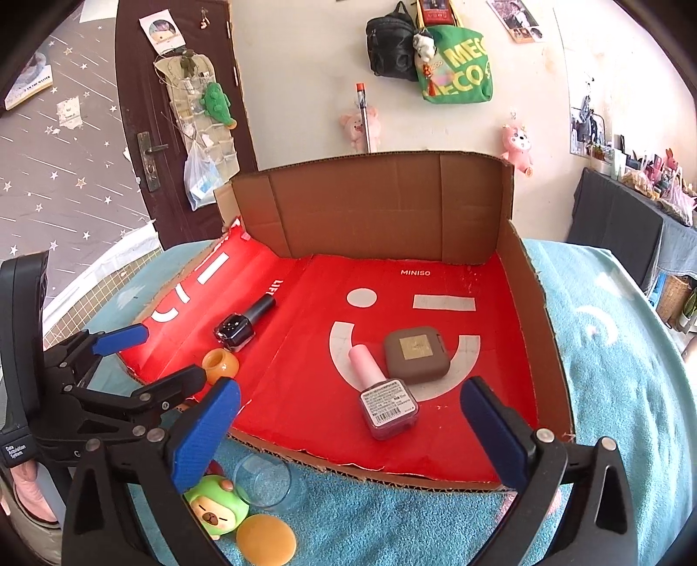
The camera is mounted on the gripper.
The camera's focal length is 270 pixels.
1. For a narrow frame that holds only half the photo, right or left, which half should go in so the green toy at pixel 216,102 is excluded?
right
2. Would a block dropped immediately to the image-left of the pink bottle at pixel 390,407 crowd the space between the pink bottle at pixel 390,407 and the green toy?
yes
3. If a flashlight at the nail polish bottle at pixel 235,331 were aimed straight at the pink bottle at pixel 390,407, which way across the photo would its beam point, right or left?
right
